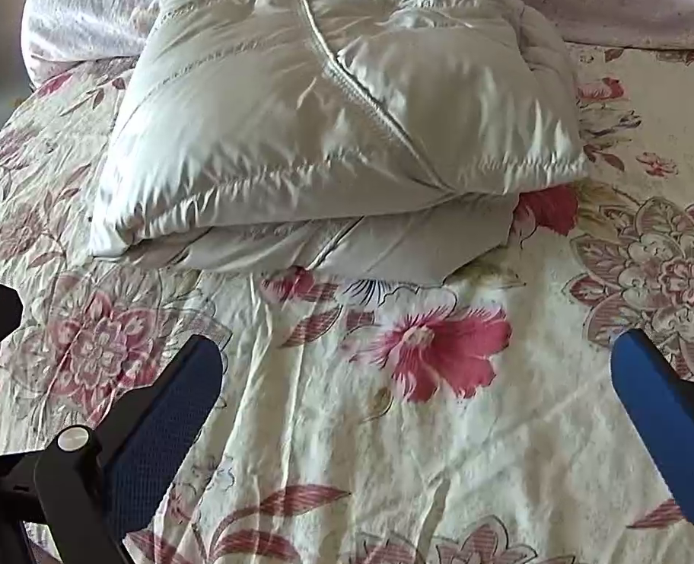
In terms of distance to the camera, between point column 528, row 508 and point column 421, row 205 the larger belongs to point column 421, row 205.
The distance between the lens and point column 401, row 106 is 0.202 meters.
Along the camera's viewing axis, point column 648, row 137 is 0.281 meters out.
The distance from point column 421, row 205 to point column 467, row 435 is 0.116 meters.
